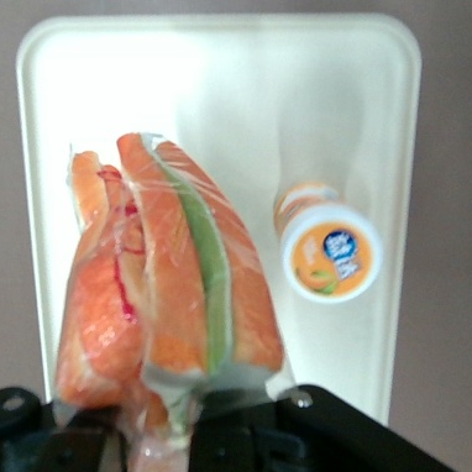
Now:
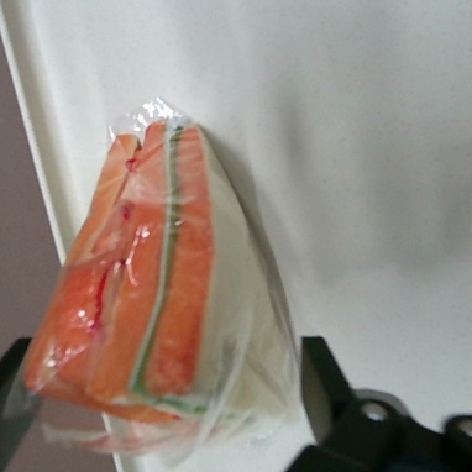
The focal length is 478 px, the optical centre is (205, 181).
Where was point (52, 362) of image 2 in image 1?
moved
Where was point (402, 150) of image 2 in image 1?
[234, 186]
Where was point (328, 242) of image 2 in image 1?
hidden
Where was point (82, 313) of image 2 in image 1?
moved
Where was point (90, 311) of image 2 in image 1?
moved
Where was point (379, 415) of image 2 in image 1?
on the gripper
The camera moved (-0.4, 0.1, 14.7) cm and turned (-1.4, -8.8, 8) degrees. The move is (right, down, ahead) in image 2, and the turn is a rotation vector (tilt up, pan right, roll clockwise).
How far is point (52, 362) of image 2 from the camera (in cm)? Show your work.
Same point in image 1: it moved, so can't triangulate
Depth ≈ 12.0 cm
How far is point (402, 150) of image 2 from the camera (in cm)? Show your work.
Same point in image 1: (234, 186)
Lens distortion: small
Corrected for the turn = (234, 186) rotated by (1.4, 8.8, -8) degrees = (308, 165)
Shift in x = 308 − 402 = -94 px
Pixels from centre = 308 − 205 = 103 px
Depth = (focal length × move right − pixels from centre × move ahead) ÷ shift = (478 × (-0.4) − 103 × 14.7) ÷ (-94) = (-191.2 − 1514.1) ÷ (-94) = -1705.3 ÷ (-94) = 18.1 cm
